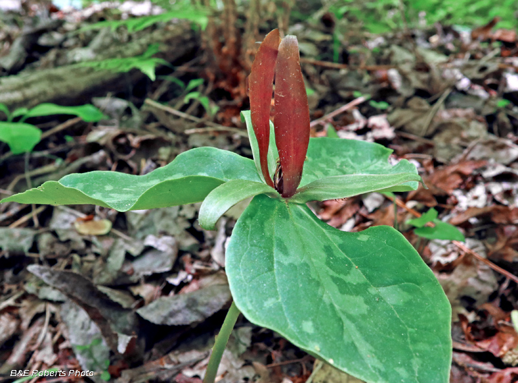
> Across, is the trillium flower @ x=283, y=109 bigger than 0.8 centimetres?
yes
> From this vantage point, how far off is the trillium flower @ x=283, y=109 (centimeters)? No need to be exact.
13
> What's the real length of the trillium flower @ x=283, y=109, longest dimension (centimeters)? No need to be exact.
5
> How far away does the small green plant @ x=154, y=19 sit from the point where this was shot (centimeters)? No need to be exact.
34
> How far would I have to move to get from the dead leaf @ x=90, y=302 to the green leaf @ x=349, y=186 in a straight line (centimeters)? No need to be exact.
14
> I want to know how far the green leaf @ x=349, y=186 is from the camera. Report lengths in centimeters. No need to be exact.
13
